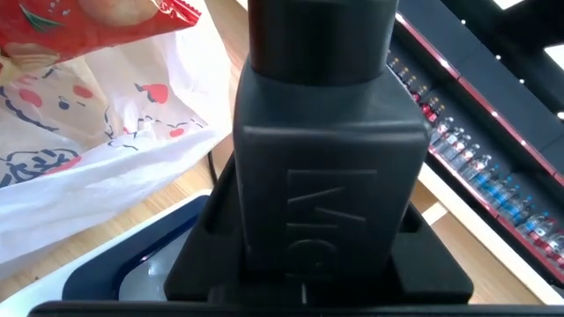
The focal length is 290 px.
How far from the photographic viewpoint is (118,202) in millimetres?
117

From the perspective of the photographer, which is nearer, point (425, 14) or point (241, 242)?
point (241, 242)

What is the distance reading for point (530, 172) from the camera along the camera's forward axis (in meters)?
1.64

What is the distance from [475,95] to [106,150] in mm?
1856

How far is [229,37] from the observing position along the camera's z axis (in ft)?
1.44

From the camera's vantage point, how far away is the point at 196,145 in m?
0.17

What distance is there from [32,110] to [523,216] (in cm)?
215.5

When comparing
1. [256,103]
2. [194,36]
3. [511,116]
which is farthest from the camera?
[511,116]

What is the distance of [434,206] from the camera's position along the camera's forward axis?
332 millimetres

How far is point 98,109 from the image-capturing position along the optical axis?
0.24 m

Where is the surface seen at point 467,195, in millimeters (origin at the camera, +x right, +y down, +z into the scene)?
(1105, 216, 1699)

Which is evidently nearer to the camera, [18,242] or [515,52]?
[18,242]

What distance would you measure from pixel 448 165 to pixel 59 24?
1869 mm

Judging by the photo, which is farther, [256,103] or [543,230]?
[543,230]

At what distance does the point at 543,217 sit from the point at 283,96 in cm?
220.3

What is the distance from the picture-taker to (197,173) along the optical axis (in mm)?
305

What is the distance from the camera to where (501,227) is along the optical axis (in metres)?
1.67

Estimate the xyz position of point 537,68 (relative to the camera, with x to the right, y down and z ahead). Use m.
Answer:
(1.468, -0.525, 1.642)

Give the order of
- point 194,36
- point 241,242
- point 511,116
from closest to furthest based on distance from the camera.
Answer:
point 241,242
point 194,36
point 511,116

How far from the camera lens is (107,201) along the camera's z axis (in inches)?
4.43

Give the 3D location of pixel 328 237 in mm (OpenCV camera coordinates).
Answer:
(11, 17, 64)

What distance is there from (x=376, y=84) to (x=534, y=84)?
217.1cm

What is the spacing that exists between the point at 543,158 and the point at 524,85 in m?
0.42
